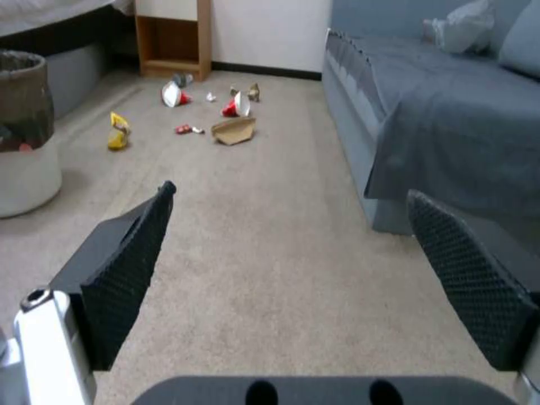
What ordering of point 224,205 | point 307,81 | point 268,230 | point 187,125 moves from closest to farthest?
point 268,230, point 224,205, point 187,125, point 307,81

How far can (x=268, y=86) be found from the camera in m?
1.734

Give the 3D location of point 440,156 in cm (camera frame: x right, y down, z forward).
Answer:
(36.5, -7.4, 59.0)

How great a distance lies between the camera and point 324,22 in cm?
182.4

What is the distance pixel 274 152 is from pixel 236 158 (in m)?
0.149

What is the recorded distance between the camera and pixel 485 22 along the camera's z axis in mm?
985

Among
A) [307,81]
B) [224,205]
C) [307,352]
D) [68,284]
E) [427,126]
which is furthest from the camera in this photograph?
[307,81]

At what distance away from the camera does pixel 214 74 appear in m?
1.872

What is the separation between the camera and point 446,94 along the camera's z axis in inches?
22.89

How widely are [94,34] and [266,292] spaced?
1.399 metres

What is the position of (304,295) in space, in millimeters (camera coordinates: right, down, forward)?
(67, 141, 555)

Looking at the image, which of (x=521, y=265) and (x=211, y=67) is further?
(x=211, y=67)

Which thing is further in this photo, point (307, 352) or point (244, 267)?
point (244, 267)

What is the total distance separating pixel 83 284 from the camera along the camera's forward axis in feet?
0.217

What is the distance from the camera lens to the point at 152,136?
1076 mm

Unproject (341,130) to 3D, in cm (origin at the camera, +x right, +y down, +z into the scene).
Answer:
(28.9, -22.3, 114.0)

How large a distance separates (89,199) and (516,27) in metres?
1.420

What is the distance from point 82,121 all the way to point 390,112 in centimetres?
117.9

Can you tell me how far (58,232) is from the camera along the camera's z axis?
642 millimetres

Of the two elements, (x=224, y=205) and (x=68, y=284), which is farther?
(x=224, y=205)

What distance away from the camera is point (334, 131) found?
1260 mm

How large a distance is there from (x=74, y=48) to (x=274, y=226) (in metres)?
1.178

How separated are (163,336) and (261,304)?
0.588 ft
